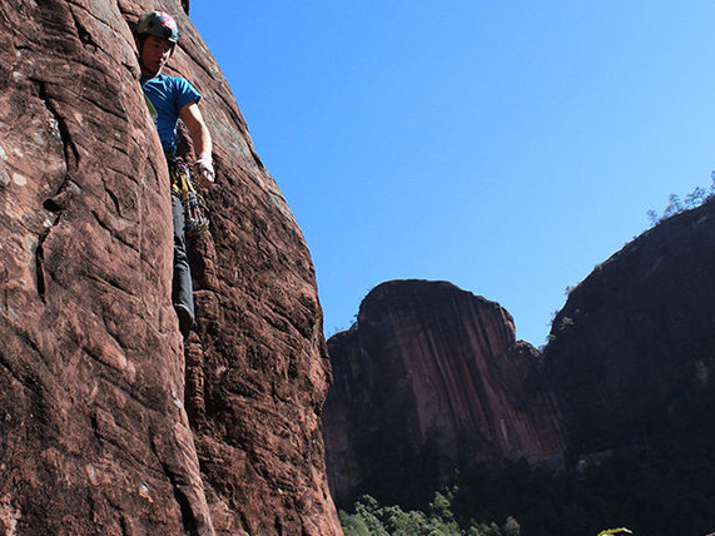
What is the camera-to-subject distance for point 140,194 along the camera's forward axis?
13.3 feet

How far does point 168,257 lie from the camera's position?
13.8ft

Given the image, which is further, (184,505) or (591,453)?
(591,453)

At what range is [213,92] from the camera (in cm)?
725

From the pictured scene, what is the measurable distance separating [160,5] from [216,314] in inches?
138

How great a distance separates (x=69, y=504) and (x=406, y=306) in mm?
58742

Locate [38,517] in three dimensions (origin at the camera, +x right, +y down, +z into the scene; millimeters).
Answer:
(-1116, 874, 2646)

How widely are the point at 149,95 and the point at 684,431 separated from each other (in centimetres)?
5784

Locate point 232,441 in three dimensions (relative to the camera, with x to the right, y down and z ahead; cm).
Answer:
(-84, 116, 514)

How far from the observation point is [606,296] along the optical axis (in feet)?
210

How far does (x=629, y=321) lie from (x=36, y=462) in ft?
202

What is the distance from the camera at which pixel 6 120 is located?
3634 millimetres

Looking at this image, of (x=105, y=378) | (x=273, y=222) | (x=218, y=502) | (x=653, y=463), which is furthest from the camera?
(x=653, y=463)

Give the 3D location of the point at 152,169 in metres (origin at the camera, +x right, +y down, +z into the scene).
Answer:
(-1.17, -0.56, 4.33)

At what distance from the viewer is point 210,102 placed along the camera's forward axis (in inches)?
274

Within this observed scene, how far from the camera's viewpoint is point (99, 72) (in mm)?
4278

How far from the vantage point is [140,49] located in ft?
18.1

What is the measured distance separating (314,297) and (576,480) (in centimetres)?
5567

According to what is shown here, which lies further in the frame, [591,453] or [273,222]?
[591,453]

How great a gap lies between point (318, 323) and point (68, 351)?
3.82 metres

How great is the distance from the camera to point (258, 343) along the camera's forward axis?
573 centimetres

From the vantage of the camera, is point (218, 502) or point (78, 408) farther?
point (218, 502)

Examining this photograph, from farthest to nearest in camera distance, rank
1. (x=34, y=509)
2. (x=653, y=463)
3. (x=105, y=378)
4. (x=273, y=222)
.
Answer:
1. (x=653, y=463)
2. (x=273, y=222)
3. (x=105, y=378)
4. (x=34, y=509)
